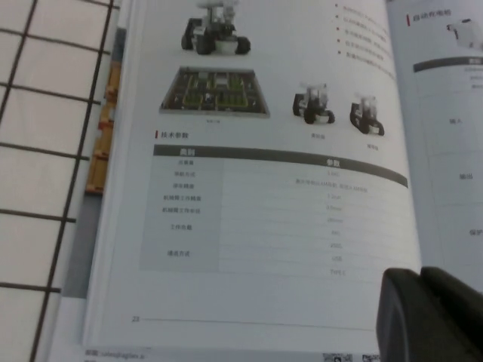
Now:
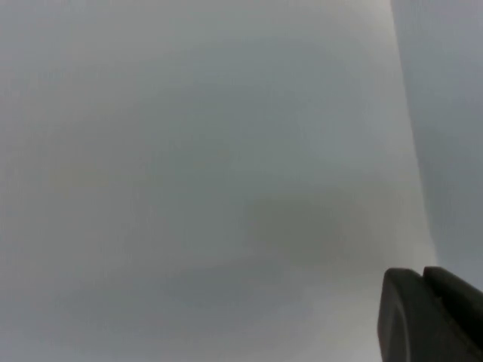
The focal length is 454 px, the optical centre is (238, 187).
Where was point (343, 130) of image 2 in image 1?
[382, 161]
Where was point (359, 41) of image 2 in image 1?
[393, 103]
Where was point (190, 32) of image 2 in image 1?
[289, 72]
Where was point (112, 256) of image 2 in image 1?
[241, 219]
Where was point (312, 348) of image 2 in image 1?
[359, 293]
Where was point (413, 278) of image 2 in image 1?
on the gripper
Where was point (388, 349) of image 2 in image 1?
on the gripper
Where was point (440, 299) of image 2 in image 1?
on the gripper
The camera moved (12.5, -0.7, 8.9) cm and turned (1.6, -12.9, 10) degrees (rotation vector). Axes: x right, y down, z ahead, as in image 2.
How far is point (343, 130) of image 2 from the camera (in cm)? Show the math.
In image 1: (382, 161)
Lens distortion: small
Without the rotation = (382, 161) rotated by (-1.6, 12.9, -10) degrees = (498, 135)
Shift in x = 498 - 343 = 155 px
Pixels from centre = 498 - 238 = 260 px
Depth = (focal length × move right - pixels from centre × move ahead) / shift = (454 × 12.5 - 260 × 8.9) / 155 = (5675 - 2314) / 155 = 3361 / 155 = 21.7 cm
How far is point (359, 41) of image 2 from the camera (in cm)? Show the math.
In image 1: (393, 103)
Lens distortion: small
Without the rotation = (393, 103) rotated by (-1.6, 12.9, -10) degrees = (498, 70)
Shift in x = 498 - 359 = 139 px
Pixels from centre = 498 - 238 = 260 px
Depth = (focal length × move right - pixels from centre × move ahead) / shift = (454 × 12.5 - 260 × 8.9) / 139 = (5675 - 2314) / 139 = 3361 / 139 = 24.2 cm
